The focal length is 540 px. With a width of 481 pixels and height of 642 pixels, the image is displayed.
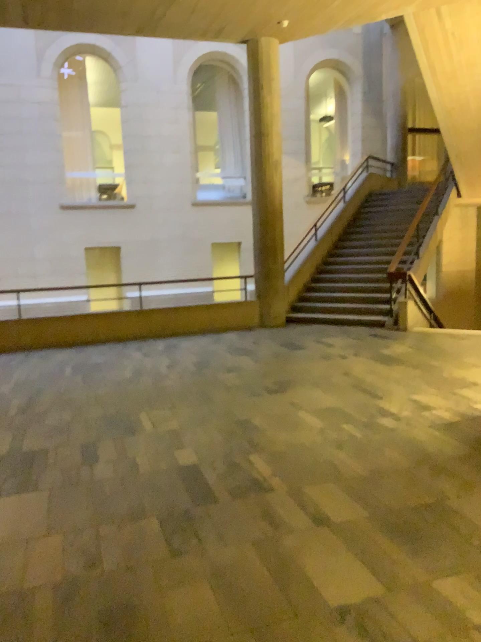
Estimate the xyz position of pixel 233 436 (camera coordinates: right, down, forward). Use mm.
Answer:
(-51, 959, 4203)

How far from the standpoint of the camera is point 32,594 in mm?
2377

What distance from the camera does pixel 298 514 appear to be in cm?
299

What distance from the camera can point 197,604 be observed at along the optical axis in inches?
90.2

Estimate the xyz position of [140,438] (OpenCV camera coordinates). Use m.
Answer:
(-0.78, 0.98, 4.21)

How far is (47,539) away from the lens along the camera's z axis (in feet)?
9.27

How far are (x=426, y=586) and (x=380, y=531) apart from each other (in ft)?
1.48

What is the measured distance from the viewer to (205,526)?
9.51 ft

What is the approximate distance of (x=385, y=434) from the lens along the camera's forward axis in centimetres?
415

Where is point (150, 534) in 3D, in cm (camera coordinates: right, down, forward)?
(-47, 117, 285)

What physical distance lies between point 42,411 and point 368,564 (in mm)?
3337

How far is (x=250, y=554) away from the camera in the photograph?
2625mm

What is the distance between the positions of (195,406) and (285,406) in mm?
828

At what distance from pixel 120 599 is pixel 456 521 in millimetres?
1753

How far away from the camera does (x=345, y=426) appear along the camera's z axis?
4348 millimetres

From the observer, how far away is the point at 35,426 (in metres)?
4.50
